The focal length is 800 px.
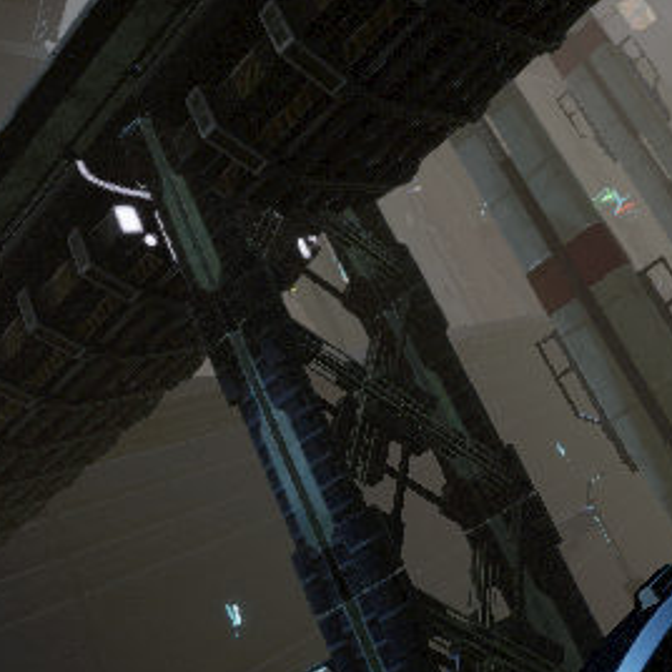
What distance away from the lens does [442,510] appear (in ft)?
34.1

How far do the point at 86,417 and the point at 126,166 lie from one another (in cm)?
420

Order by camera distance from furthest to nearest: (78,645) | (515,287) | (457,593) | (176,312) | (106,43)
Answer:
(515,287), (457,593), (78,645), (176,312), (106,43)

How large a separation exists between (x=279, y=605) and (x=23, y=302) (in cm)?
1487

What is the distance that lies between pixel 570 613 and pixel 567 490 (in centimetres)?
2539

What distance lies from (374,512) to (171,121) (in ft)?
15.5

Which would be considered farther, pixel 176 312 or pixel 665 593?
pixel 176 312

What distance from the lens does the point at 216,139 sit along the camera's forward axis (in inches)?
335

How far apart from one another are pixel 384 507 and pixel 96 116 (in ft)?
65.5

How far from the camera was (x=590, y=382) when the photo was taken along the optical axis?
55.0ft

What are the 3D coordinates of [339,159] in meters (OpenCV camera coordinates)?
(0.06, -2.00, 8.97)

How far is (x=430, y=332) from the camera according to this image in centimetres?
1058

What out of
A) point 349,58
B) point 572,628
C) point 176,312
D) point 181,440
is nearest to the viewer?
point 349,58

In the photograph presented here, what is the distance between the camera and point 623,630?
15.2ft

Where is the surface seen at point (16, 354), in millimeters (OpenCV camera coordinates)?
(-3973, 109, 11687)

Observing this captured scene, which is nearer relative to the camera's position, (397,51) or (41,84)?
(397,51)

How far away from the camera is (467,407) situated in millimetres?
10371

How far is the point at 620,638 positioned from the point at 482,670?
5.18m

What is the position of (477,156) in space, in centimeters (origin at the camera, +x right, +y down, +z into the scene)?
(330, -419, 1813)

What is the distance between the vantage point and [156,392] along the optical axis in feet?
43.7

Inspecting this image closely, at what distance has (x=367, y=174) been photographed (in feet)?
31.9

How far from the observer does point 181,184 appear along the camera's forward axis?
31.6 feet
